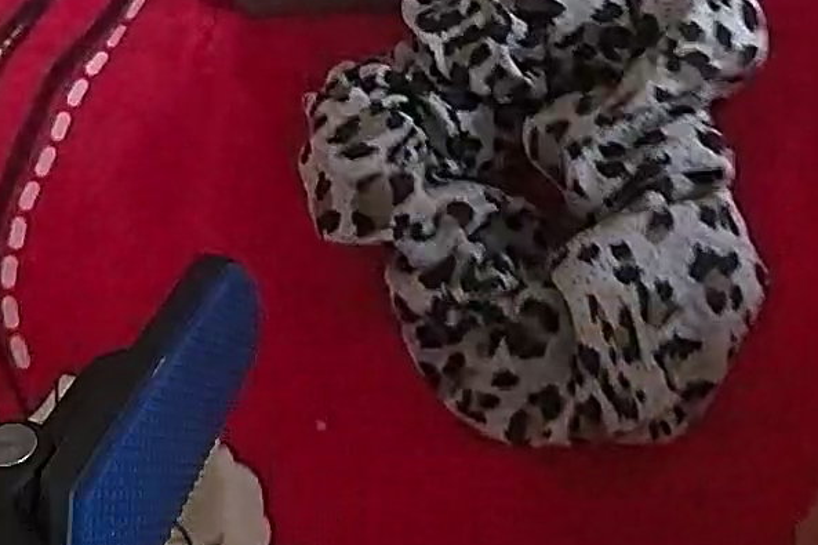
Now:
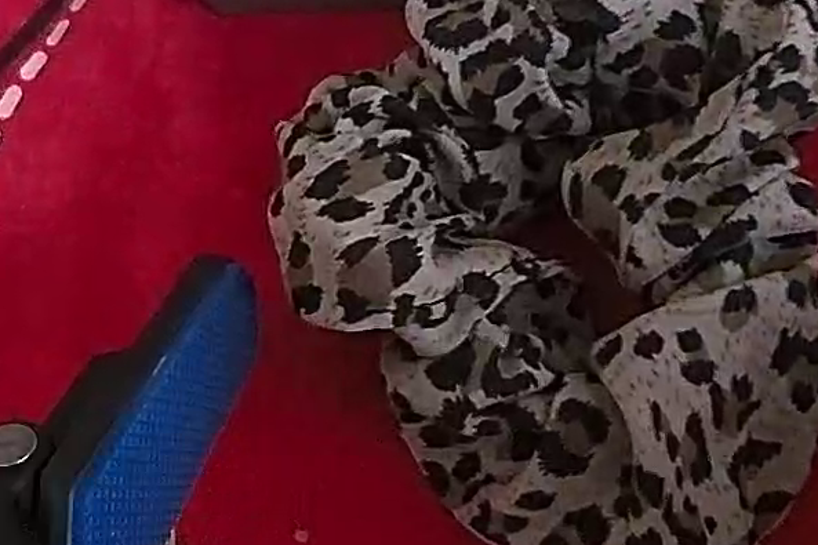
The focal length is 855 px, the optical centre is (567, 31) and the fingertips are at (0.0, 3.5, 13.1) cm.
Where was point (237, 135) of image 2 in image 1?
[271, 106]
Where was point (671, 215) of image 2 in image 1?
[605, 154]
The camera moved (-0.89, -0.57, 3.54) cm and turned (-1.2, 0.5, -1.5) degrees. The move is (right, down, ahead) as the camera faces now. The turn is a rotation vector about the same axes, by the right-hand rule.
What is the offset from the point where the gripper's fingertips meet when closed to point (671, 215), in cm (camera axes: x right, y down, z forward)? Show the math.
Match in image 1: (605, 154)
Lens distortion: small
Without the rotation = (605, 154) rotated by (1.2, -0.5, 1.5) degrees = (594, 137)
Disparity in y = 137 - 215 = -78 px
Pixels from centre = 137 - 31 = 106 px
Depth = (focal length · move down - pixels from centre · move ahead) / disparity = (855 · (-0.57) - 106 · 3.54) / (-78) = (-487.35 - 375.24) / (-78) = -862.59 / (-78) = 11.1 cm
Right of the camera = (x - centre x) · depth / focal length = (671 - 567) · 11.1 / 855 = 1.4 cm
Down from the camera = (y - centre y) · depth / focal length = (215 - 31) · 11.1 / 855 = 2.4 cm
Offset = (right, down, depth) - fingertips = (1.4, 2.4, 11.1) - (0.0, 3.5, 13.1) = (1.4, -1.1, -2.0) cm
Between the fingers? maybe
